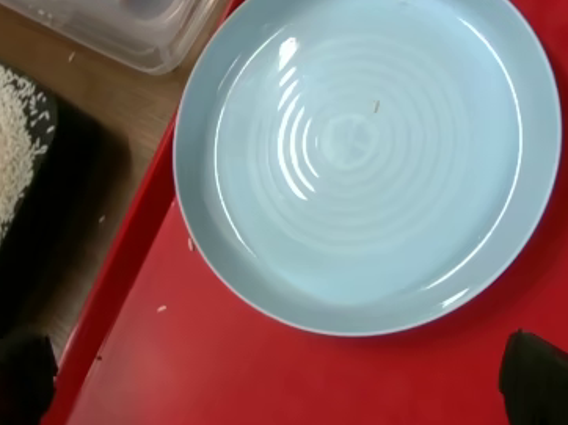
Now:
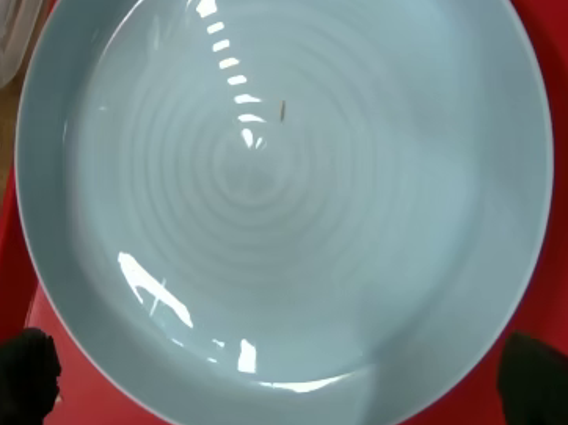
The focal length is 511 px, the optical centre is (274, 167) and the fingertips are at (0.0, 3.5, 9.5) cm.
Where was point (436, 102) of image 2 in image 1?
[485, 114]
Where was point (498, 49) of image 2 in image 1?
[532, 82]
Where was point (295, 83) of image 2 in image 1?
[386, 90]
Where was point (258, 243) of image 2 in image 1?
[345, 197]
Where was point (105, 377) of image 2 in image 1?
[221, 280]
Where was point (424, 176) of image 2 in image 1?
[470, 162]
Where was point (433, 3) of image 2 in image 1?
[492, 49]
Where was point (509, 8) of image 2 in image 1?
[543, 57]
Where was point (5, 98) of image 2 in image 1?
[164, 81]
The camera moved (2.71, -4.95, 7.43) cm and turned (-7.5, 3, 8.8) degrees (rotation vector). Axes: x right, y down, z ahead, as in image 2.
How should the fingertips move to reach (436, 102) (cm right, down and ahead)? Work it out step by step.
In image 1: (485, 114)
Lens distortion: small
Without the rotation = (485, 114) rotated by (7.5, -3, -8.8) degrees = (444, 17)
Shift in y = 17 - 102 = -85 px
Pixels from centre = 17 - 167 = -150 px
Depth = (focal length * move down - pixels from centre * move ahead) / shift = (511 * (-4.95) - (-150) * 7.43) / (-85) = (-2529.45 - (-1114.5)) / (-85) = -1414.95 / (-85) = 16.6 cm
Right of the camera = (x - centre x) * depth / focal length = (436 - 274) * 16.6 / 511 = 5.3 cm
Down from the camera = (y - centre y) * depth / focal length = (102 - 167) * 16.6 / 511 = -2.1 cm
Offset = (right, down, depth) - fingertips = (5.3, -2.1, 16.6) - (0.0, 3.5, 9.5) = (5.3, -5.6, 7.1) cm
Is that point where the fingertips would close? no
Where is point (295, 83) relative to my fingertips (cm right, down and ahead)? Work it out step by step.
In image 1: (386, 90)
Lens distortion: small
Without the rotation = (386, 90) rotated by (7.5, -3, -8.8) degrees = (343, 6)
Shift in y = 6 - 83 = -77 px
Pixels from centre = 6 - 167 = -161 px
Depth = (focal length * move down - pixels from centre * move ahead) / shift = (511 * (-4.95) - (-161) * 7.43) / (-77) = (-2529.45 - (-1196.23)) / (-77) = -1333.22 / (-77) = 17.3 cm
Right of the camera = (x - centre x) * depth / focal length = (295 - 274) * 17.3 / 511 = 0.7 cm
Down from the camera = (y - centre y) * depth / focal length = (83 - 167) * 17.3 / 511 = -2.8 cm
Offset = (right, down, depth) - fingertips = (0.7, -2.8, 17.3) - (0.0, 3.5, 9.5) = (0.7, -6.3, 7.8) cm
Is that point where the fingertips would close? no
